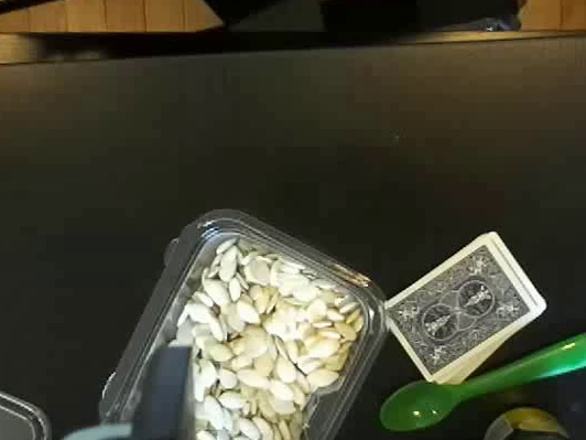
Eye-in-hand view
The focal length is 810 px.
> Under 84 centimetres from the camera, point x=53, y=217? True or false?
True
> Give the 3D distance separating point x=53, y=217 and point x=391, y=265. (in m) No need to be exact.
0.24 metres
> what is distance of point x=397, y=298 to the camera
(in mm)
558 millimetres
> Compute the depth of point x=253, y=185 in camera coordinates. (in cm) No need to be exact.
56 centimetres
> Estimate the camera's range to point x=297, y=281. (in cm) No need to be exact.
56 centimetres
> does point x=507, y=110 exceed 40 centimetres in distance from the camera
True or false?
True
